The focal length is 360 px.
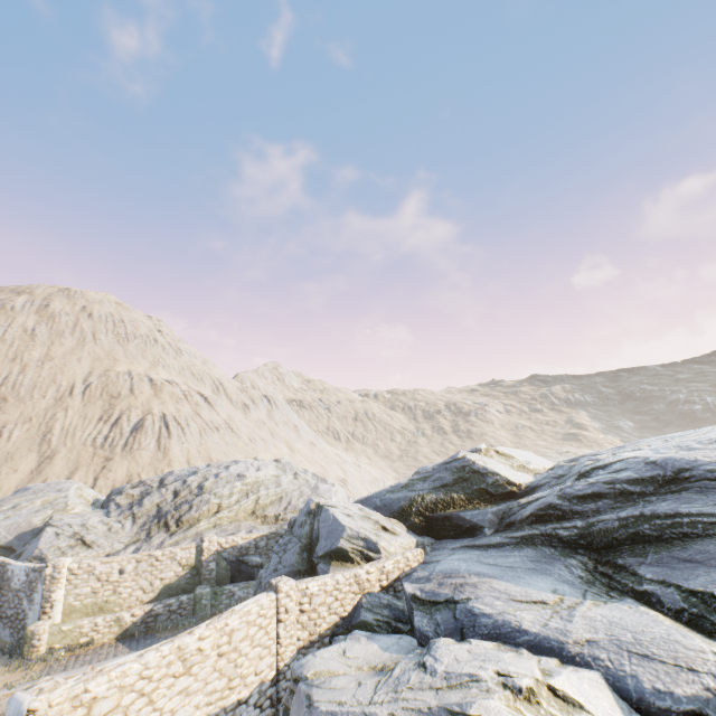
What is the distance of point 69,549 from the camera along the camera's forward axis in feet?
63.8

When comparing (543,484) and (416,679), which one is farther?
(543,484)

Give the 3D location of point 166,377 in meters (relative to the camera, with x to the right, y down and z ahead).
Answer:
(-38.96, 3.98, 72.69)

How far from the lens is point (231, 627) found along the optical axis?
9.68 m

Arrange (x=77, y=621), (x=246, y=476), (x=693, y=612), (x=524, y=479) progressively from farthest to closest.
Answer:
(x=246, y=476), (x=524, y=479), (x=77, y=621), (x=693, y=612)

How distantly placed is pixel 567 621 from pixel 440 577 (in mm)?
4337

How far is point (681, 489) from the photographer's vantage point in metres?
10.9

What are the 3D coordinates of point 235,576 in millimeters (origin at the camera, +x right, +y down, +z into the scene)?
(-6266, 11188, 18312)

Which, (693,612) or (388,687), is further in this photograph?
(693,612)

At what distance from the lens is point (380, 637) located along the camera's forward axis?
34.0ft

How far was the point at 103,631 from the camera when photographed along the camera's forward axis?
14859mm

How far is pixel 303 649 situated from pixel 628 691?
8.74 metres

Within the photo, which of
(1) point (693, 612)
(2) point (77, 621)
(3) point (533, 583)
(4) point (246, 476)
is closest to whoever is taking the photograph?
(1) point (693, 612)

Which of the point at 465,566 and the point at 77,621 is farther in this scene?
the point at 77,621

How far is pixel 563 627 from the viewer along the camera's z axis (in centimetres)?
789

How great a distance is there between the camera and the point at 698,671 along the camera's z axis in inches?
236

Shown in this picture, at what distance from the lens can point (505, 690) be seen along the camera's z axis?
5.66 m

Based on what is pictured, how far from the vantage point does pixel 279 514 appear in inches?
969

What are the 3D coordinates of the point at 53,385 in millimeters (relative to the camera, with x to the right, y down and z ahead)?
(-49045, 4410, 57594)

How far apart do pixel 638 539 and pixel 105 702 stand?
1391cm

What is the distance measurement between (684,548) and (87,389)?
238 ft

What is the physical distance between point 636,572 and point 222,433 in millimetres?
61504

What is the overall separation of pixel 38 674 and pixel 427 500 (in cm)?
1628
